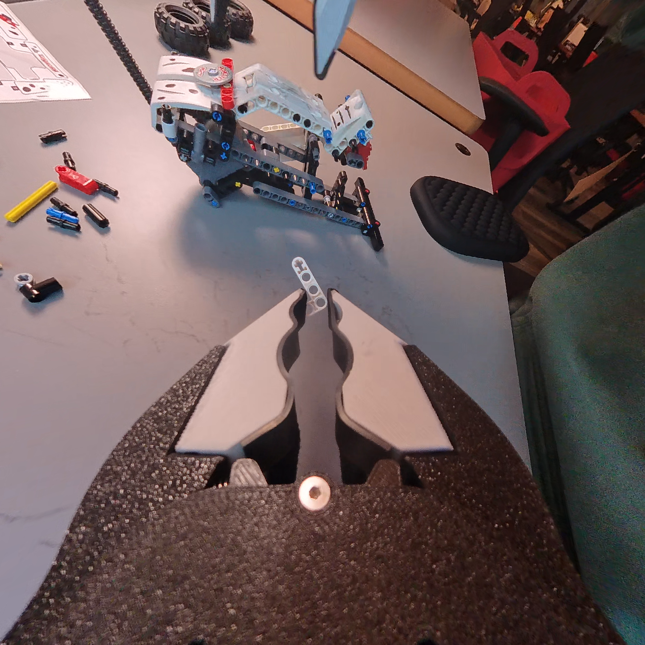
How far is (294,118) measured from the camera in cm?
18.7

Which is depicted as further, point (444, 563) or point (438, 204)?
point (438, 204)

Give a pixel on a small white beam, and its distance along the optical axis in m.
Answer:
[309,283], 0.148 m

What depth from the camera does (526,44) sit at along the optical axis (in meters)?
0.964

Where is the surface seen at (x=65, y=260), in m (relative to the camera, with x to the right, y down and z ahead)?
(-0.157, -0.038, 0.165)

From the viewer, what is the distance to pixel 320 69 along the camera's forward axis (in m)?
0.160

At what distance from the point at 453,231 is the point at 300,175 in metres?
0.198

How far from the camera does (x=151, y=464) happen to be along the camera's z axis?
6.1cm

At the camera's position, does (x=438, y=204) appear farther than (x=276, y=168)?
Yes

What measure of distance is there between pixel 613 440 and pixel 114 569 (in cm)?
26.8

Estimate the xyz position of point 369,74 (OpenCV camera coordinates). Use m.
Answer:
(0.089, -0.470, 0.512)

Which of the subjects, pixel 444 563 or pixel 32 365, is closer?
pixel 444 563

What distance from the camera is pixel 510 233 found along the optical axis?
0.370m

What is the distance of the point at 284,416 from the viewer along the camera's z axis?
0.071 m

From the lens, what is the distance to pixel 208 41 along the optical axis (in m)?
0.318

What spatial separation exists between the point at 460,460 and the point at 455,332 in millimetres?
228

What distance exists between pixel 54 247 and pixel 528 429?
0.390 metres

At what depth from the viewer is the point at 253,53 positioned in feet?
1.240
